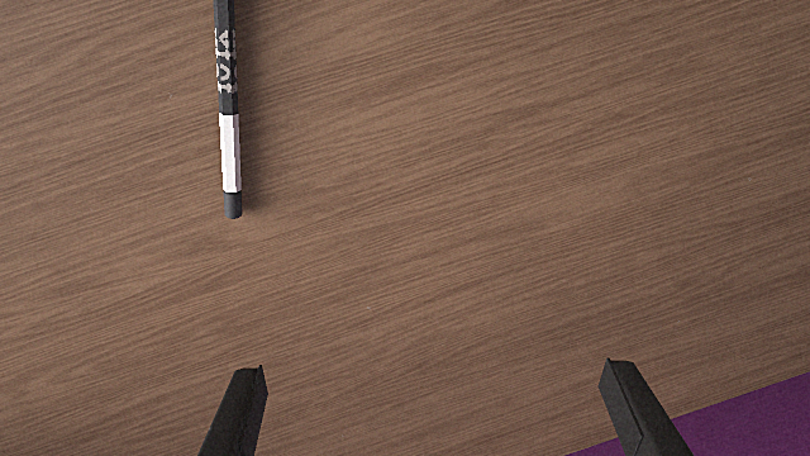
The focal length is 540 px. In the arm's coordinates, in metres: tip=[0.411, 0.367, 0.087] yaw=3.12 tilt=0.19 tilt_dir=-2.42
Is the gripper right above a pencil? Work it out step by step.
Pencil: pixel (228, 105)
Going straight down, the gripper lands at: (373, 174)
Offset right in the picture ≈ -0.063 m
Offset up in the picture ≈ 0.039 m
Picture right, in the arm's axes = (cos(yaw), sin(yaw)) = (cos(3.12), sin(3.12)) = (-1.000, 0.022)
Picture up, in the arm's axes = (-sin(yaw), cos(yaw)) = (-0.022, -1.000)
Move = offset right · picture right + offset up · picture up = -0.063 · (-1.000, 0.022) + 0.039 · (-0.022, -1.000) = (0.062, -0.040) m
New position = tip + move = (0.411, 0.367) + (0.062, -0.040) = (0.473, 0.327) m
Length of the move = √(0.062² + (-0.040)²) = 0.074 m
Lined up (within 0.02 m)? 0.074 ≥ 0.02, so no
